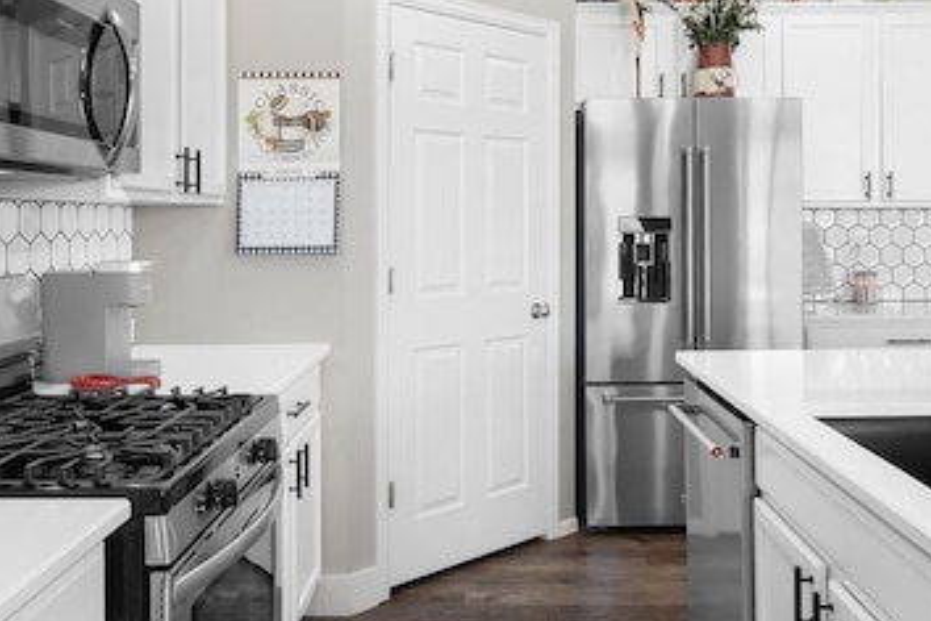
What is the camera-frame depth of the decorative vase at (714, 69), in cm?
446.9
